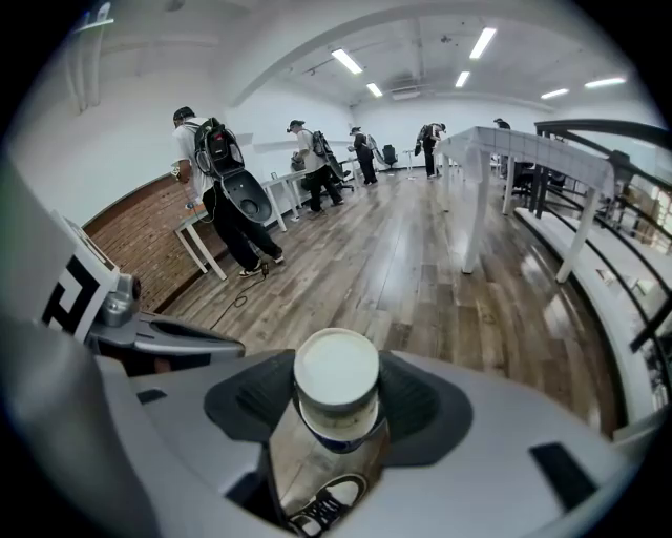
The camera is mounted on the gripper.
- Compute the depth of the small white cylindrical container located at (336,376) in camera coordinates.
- It's 0.08 m away.
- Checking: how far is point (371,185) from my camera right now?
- Roughly 3.70 m.
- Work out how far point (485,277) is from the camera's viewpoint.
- I'd say 0.72 m.
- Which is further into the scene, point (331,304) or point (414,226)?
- I'd go with point (414,226).
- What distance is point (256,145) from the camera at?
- Its depth is about 2.16 m.
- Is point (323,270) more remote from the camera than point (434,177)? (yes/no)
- No.
